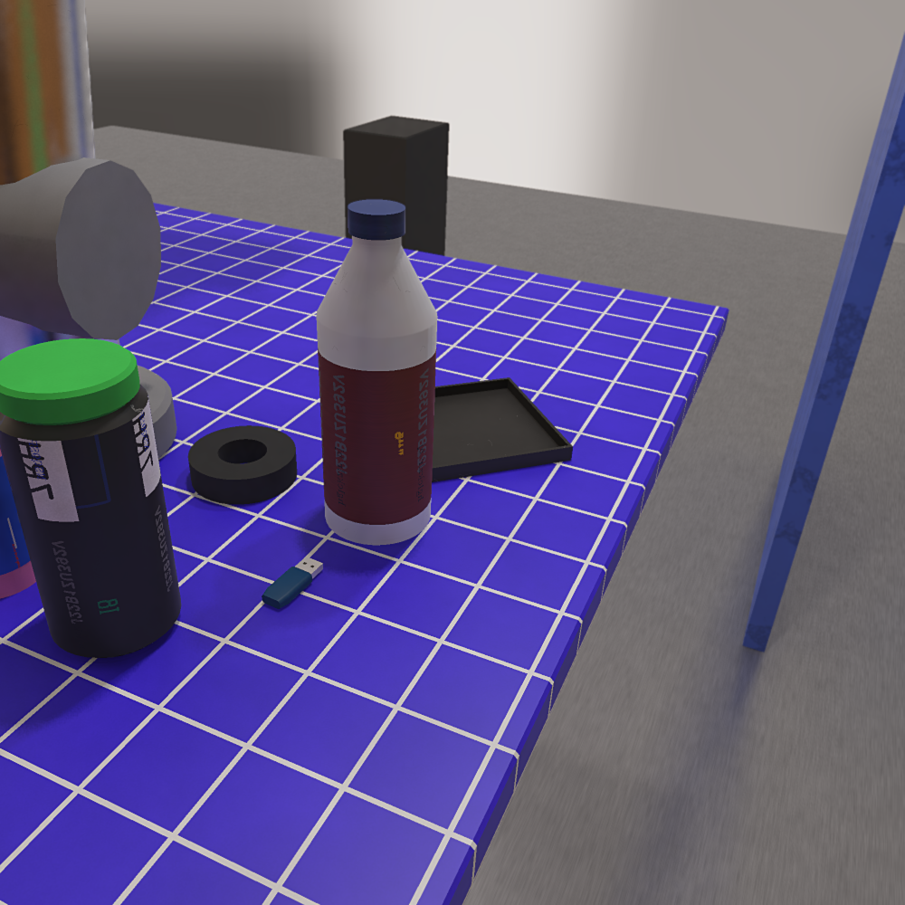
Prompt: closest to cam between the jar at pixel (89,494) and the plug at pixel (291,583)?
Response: the jar

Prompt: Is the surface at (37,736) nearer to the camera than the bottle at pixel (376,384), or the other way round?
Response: the surface at (37,736)

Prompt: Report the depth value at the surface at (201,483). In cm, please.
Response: 54.3 centimetres

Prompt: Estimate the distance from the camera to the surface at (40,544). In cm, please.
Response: 38.4 centimetres

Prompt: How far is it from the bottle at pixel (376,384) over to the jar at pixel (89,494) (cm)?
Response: 15.6 centimetres

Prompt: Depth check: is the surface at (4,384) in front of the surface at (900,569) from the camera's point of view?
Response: yep

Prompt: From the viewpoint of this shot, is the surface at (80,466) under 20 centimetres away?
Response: nope

